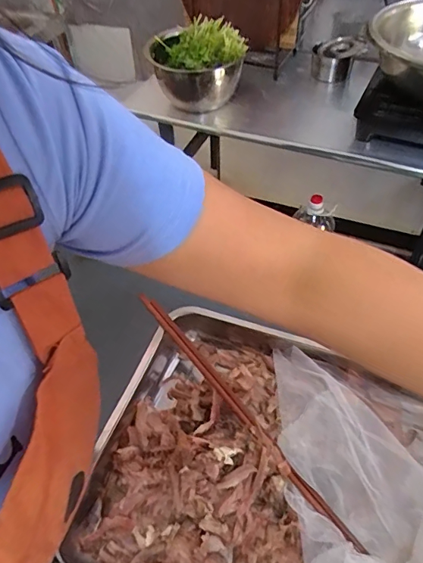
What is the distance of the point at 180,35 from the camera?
1193 millimetres

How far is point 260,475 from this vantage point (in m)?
0.468

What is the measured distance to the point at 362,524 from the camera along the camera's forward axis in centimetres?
44.7

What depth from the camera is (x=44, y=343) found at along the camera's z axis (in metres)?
0.251

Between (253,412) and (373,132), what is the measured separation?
0.790 m

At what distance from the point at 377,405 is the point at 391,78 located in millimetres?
876

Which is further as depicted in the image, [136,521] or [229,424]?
[229,424]

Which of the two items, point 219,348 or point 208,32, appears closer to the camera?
point 219,348

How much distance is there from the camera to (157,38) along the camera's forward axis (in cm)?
118.9

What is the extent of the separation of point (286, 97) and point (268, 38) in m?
0.166

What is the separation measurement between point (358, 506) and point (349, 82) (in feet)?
3.874

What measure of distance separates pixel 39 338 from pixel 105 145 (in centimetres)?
11.1

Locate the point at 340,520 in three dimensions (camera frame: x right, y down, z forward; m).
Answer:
(0.130, 0.240, 0.448)

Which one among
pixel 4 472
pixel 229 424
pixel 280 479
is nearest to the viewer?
pixel 4 472

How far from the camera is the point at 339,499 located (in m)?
0.459

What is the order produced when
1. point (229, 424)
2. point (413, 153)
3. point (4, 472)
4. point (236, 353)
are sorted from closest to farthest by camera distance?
point (4, 472) < point (229, 424) < point (236, 353) < point (413, 153)

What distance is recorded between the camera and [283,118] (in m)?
1.308

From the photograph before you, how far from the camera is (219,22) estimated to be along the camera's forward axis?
1191 mm

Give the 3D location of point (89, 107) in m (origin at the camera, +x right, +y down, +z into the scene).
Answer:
(-0.063, -0.089, 0.228)

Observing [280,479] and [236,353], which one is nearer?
[280,479]

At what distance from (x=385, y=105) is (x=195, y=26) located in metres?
0.562

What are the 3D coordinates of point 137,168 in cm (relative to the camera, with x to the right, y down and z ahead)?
(-4.1, -6.3, 24.8)

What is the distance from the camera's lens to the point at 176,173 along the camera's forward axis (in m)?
0.263
